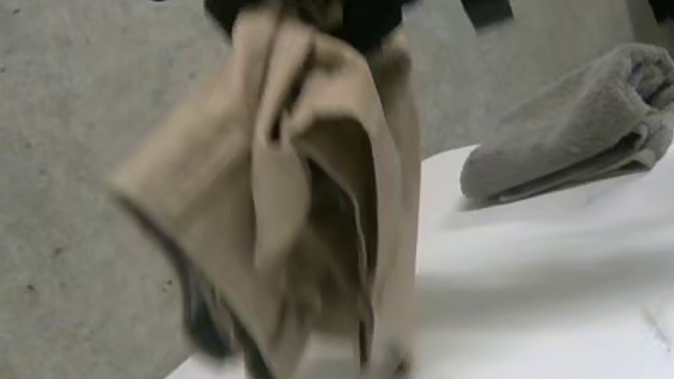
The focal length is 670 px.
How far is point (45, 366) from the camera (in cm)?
61.2
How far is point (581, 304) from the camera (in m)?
0.463
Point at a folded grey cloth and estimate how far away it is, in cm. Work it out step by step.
Pixel: (584, 122)
Edge pixels: (547, 91), (599, 179)
Size in the image = sqrt((599 - 547)^2 + (179 - 91)^2) = 102 px
Physical size: about 9.8 cm
Distance from the camera = focal length * physical size / size in the image = 670 * 9.8 / 102 = 64.4 cm
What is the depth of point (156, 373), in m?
0.683
